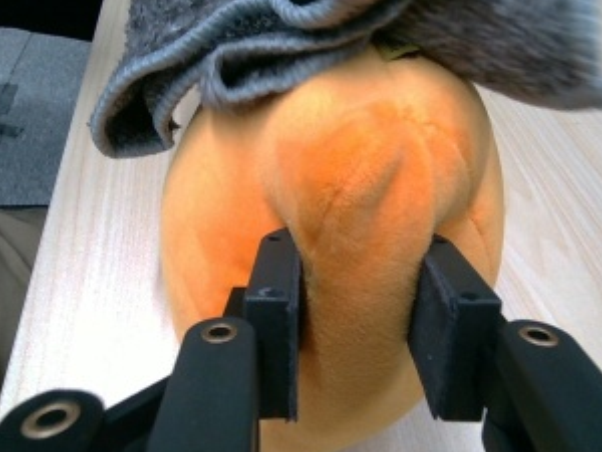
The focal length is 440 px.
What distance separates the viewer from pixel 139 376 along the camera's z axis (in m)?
0.165

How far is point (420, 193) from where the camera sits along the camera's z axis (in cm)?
8.3

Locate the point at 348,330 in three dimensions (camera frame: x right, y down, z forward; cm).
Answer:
(1.0, 2.1, 8.8)

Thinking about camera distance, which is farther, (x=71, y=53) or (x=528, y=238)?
(x=71, y=53)

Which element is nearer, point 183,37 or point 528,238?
point 183,37

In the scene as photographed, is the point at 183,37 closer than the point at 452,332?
No

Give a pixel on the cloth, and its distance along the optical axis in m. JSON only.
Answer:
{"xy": [306, 41], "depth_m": 0.085}

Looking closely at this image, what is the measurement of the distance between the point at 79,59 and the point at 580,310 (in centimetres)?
160.7

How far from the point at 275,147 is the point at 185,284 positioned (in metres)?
0.052

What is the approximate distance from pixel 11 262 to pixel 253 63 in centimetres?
26.1

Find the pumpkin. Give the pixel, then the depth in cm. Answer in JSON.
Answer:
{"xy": [356, 209], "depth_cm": 8.1}

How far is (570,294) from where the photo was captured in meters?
0.211

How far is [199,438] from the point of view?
0.048 meters

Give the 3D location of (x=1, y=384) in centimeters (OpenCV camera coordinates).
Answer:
(-17.6, 9.3, 25.6)

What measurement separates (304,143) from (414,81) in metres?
0.026

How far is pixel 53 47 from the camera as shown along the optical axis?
4.776 ft

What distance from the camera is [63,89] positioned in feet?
4.361

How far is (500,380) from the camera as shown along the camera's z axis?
6.8 centimetres

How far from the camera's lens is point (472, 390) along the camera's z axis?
7.5 centimetres
